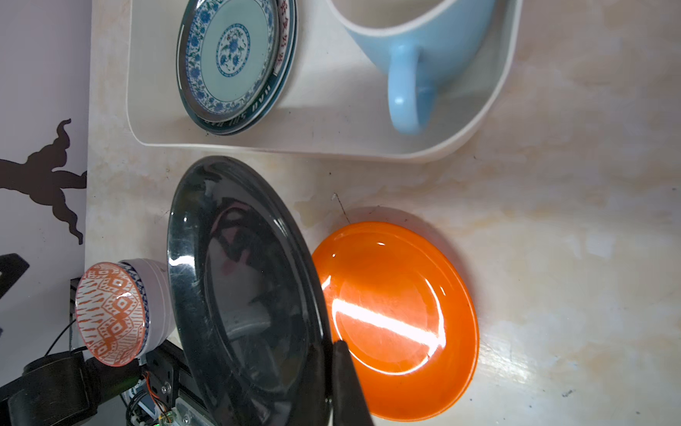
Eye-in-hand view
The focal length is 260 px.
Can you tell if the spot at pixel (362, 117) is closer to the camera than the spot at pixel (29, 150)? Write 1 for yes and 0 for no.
1
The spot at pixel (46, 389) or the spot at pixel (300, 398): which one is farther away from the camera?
The spot at pixel (46, 389).
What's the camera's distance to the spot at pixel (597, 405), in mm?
174 millimetres.
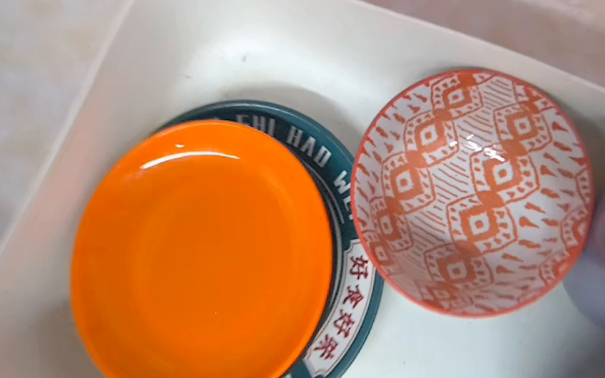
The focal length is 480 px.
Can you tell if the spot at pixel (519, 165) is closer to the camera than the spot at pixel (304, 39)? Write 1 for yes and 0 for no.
1
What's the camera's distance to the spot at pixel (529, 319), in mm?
267 millimetres.
